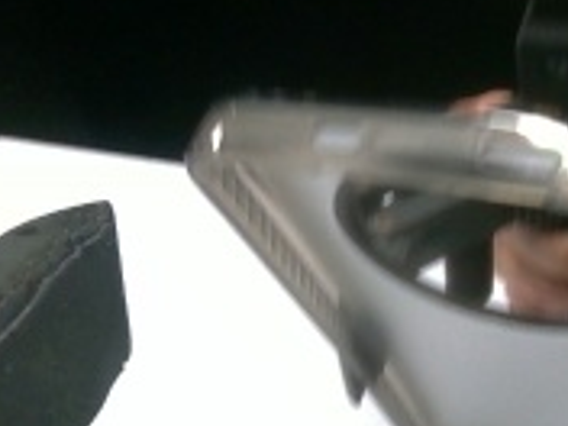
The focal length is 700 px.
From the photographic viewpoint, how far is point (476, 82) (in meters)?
1.20

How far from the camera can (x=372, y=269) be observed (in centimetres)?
13.1

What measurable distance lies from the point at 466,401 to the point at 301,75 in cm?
115.8

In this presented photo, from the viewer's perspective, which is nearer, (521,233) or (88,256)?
(88,256)

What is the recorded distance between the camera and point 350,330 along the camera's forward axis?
0.16 m

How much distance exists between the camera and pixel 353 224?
0.390 ft

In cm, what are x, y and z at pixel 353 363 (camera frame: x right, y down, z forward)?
(1.7, 3.6, 16.8)

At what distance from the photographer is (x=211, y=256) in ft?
1.45

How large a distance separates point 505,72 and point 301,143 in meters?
1.17

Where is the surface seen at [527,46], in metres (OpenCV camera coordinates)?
(0.069, -0.047, 0.188)

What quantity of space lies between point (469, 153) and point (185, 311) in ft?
1.05

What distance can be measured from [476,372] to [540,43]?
0.09 meters

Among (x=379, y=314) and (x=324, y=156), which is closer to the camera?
(x=324, y=156)

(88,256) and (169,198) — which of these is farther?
(169,198)

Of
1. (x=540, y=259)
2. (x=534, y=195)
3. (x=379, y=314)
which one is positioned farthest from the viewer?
(x=540, y=259)

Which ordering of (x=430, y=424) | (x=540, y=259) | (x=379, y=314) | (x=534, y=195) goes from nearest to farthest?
1. (x=534, y=195)
2. (x=379, y=314)
3. (x=430, y=424)
4. (x=540, y=259)

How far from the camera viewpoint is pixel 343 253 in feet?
0.42

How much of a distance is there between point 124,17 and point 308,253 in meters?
1.30

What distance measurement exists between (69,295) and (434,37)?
1193mm

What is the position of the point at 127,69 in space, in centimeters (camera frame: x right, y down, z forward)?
(-29.0, -27.4, 137.6)

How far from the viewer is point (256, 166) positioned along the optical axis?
4.11 inches

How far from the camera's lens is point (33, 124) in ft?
4.85

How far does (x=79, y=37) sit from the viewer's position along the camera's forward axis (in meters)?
1.38
